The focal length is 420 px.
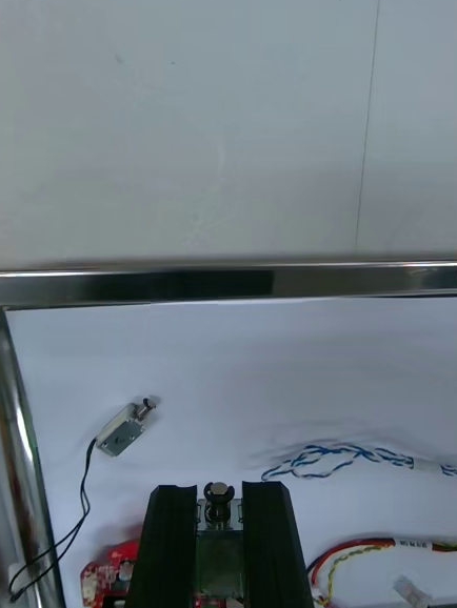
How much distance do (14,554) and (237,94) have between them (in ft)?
0.722

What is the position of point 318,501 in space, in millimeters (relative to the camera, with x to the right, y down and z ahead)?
(47, 102, 214)

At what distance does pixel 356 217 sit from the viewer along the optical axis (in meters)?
0.167

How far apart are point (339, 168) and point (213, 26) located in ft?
0.221

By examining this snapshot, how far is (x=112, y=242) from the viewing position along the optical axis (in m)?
0.159

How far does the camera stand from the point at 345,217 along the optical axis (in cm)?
16.7

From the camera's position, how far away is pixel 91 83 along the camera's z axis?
140 millimetres

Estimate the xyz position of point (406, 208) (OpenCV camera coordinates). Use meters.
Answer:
(0.073, -0.039, 0.169)

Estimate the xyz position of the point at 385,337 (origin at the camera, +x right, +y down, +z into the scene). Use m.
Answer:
(0.070, 0.015, 0.184)

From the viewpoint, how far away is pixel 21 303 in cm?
15.2

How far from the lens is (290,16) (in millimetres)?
140

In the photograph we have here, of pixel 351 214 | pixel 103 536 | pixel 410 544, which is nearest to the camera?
pixel 351 214

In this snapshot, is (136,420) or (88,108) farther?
(136,420)

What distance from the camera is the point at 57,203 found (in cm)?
15.1

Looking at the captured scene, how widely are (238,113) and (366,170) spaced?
0.055 meters

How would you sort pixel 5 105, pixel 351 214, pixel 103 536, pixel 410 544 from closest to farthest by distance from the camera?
pixel 5 105 → pixel 351 214 → pixel 103 536 → pixel 410 544

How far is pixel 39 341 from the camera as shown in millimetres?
164

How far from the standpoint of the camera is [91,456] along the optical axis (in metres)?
0.186

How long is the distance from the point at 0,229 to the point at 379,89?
0.492 ft

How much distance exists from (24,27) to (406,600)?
344 millimetres

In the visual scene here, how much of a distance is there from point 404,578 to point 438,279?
0.188m

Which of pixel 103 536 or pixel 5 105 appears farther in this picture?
pixel 103 536

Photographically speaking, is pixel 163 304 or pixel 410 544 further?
pixel 410 544
